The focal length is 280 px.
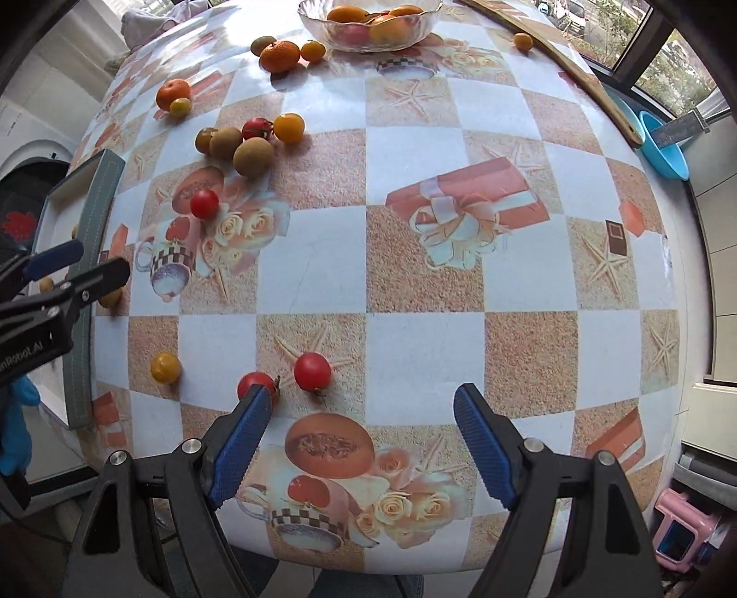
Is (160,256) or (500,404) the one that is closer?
(500,404)

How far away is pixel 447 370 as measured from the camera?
0.484 ft

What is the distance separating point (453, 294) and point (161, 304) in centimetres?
20.2

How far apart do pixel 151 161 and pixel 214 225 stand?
0.138 metres

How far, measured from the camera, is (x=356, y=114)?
0.167 meters

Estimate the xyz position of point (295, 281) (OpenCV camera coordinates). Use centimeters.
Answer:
(-3.8, -1.9, 16.1)

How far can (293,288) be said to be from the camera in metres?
0.161

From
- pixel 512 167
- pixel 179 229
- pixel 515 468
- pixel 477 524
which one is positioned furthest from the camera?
pixel 179 229

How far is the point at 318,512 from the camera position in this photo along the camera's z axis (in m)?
0.143

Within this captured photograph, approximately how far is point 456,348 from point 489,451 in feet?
0.256

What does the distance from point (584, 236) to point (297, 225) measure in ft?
0.624

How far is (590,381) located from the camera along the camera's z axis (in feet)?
0.437

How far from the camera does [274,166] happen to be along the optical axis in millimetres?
171

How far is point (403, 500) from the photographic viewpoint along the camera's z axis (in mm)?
140

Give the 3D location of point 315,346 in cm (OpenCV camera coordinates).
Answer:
(-2.6, 1.8, 15.7)

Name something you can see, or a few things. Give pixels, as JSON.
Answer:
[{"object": "blue basin", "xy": [663, 145]}, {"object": "pink toy", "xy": [684, 525]}]

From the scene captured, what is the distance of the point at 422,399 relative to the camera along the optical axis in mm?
148

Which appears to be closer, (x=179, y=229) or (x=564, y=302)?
(x=564, y=302)
